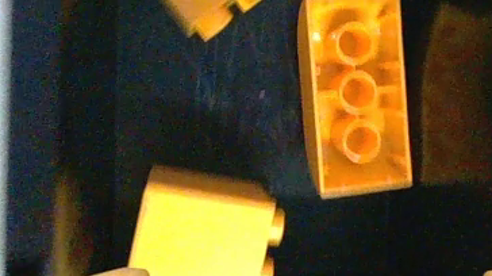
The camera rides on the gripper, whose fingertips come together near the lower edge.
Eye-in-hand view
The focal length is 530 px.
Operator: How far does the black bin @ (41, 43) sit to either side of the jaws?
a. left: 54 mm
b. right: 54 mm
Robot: a
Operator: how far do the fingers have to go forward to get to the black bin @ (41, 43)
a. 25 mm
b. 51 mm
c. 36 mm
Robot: a
